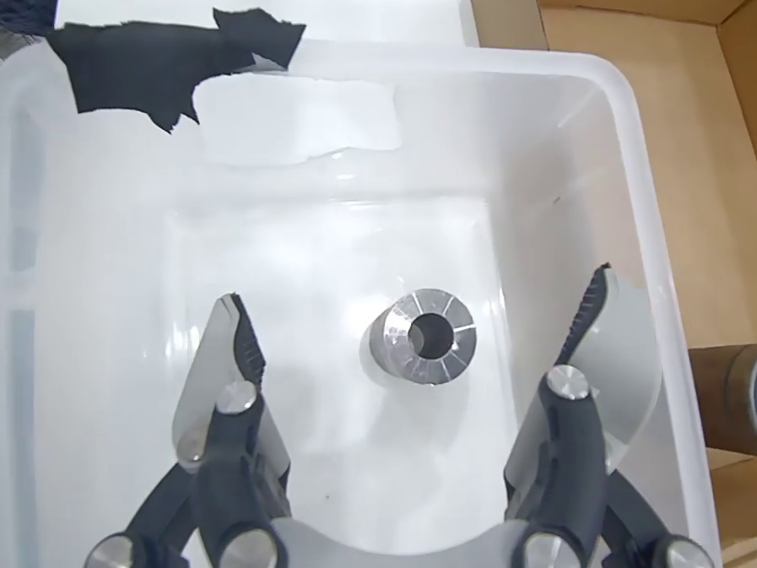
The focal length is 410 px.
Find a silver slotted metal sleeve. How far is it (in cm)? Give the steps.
Pixel: (423, 338)
Edge pixels: (395, 301), (455, 378)
Size in pixels = √((455 − 395)² + (378 − 301)²) = 98 px
Actual size ≈ 3.8 cm
Distance from the camera = focal length × actual size / size in pixels = 410 × 3.8 / 98 = 15.9 cm
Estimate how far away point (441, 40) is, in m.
0.244
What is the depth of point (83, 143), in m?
0.130
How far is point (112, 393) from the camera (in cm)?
17.1
